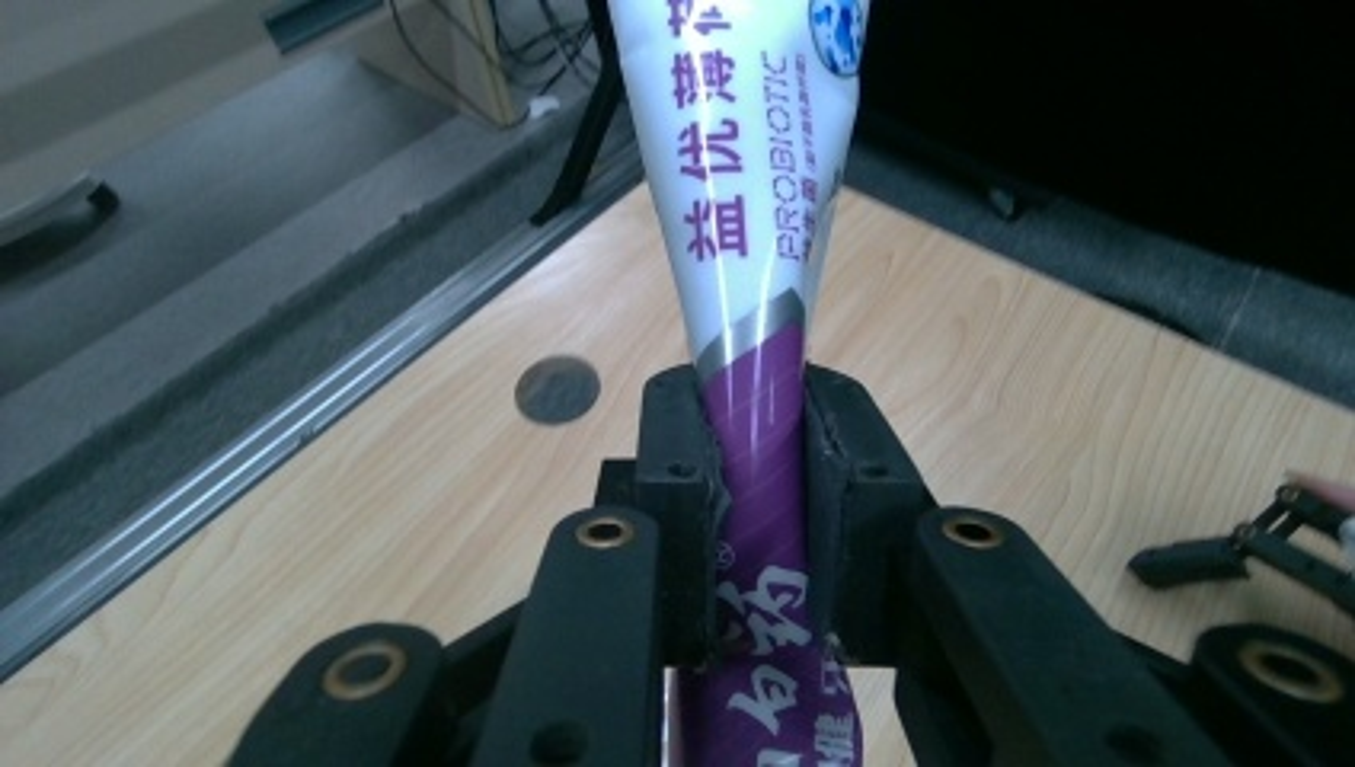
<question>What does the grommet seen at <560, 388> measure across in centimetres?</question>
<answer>4.9</answer>
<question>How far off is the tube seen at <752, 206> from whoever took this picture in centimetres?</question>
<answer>8.9</answer>
